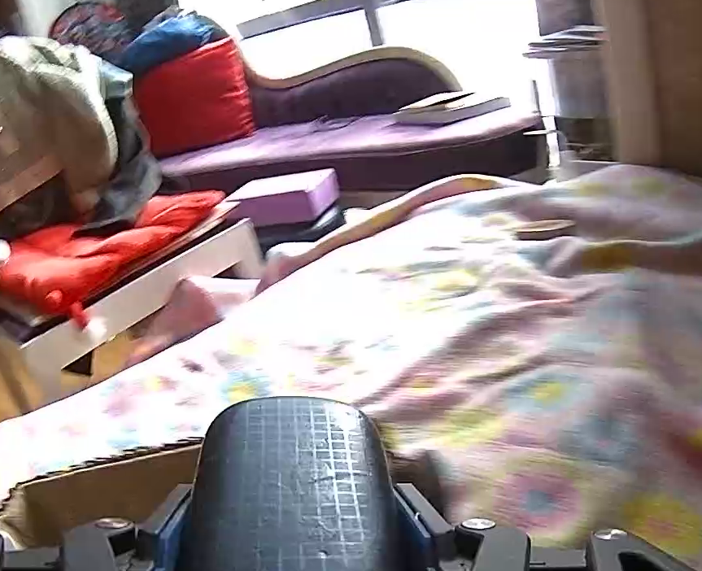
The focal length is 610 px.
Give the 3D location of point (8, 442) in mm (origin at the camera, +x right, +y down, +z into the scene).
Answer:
(-340, 151, 520)

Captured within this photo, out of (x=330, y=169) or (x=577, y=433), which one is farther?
(x=330, y=169)

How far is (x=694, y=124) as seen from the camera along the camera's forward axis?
73.8 cm

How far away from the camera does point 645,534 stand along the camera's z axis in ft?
0.956

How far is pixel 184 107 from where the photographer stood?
6.716ft

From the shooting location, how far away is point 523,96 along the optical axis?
156.4 cm

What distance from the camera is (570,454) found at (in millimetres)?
357

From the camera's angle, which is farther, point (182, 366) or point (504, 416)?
point (182, 366)

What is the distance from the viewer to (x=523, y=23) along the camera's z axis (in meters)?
1.766

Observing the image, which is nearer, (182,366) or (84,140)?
(182,366)

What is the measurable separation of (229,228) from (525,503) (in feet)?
2.476

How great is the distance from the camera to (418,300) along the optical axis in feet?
2.130

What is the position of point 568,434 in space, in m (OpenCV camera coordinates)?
(0.144, 0.094, 0.372)

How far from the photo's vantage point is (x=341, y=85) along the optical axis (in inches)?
76.51

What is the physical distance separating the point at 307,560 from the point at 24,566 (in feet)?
0.155

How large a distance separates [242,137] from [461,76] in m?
0.773

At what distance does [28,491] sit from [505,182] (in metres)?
0.809

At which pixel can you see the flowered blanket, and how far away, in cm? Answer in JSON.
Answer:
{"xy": [608, 331], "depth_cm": 46.2}
